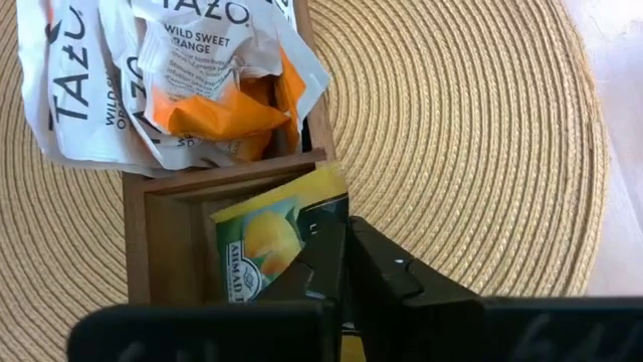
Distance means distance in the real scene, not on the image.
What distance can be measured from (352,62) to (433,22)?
50 millimetres

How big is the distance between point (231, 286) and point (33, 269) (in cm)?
11.3

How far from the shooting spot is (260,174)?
11.7 centimetres

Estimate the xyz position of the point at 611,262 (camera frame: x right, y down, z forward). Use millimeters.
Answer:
(131, 37, 146)

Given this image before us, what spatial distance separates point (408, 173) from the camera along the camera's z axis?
0.155m

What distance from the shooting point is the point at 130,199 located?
0.113 metres

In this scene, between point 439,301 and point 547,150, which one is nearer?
point 439,301

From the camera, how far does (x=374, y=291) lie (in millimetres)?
76

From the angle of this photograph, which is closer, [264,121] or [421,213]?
[264,121]

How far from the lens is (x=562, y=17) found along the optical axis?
0.173 m

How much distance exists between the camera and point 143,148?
105 mm

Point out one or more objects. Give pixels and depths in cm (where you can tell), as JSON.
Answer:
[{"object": "wooden tray", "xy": [136, 255], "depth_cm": 11.1}, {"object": "green-and-yellow sachet", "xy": [271, 246], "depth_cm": 11.0}, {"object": "crumpled white-and-orange sachets", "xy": [196, 74]}]

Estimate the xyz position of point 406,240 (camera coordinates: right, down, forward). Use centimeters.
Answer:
(3.9, 2.8, 15.0)

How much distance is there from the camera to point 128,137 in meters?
0.100

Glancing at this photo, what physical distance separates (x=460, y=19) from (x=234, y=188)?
14.8 centimetres

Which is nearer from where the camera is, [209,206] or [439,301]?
[439,301]

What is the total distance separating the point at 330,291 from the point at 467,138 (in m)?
0.128

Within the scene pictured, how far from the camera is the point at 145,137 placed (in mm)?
101
